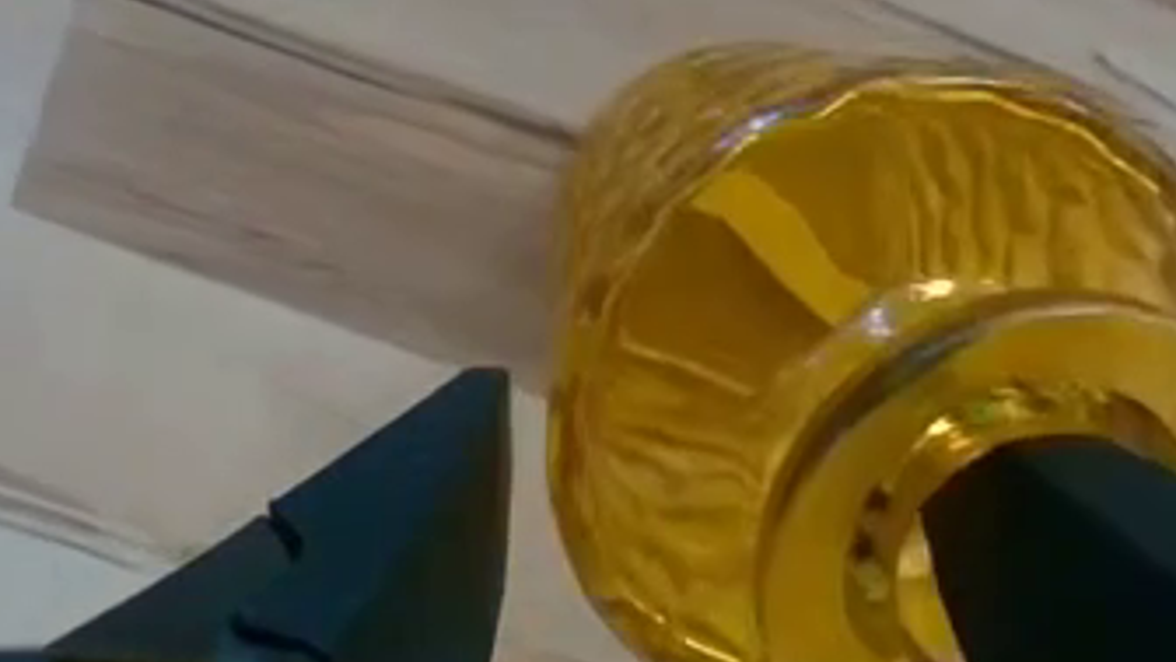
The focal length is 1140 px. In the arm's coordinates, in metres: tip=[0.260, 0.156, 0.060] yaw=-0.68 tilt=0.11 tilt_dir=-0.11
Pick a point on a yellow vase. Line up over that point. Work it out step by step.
Yellow vase: at (901, 274)
Where the gripper would land: (734, 412)
Error right in the picture ≈ 0.013 m
Error up in the picture ≈ 0.016 m
Picture right, in the arm's axes = (cos(yaw), sin(yaw)) = (cos(-0.68), sin(-0.68)) = (0.778, -0.629)
Picture up, in the arm's axes = (-sin(yaw), cos(yaw)) = (0.629, 0.778)
Move = error right * picture right + error up * picture up = 0.013 * (0.778, -0.629) + 0.016 * (0.629, 0.778) = (0.020, 0.004) m
New position = tip + move = (0.260, 0.156) + (0.020, 0.004) = (0.280, 0.160) m
Distance to move = sqrt(0.020^2 + 0.004^2) = 0.02040 m
Lined up before the move (within 0.02 m)? 0.02040 >= 0.02, so no
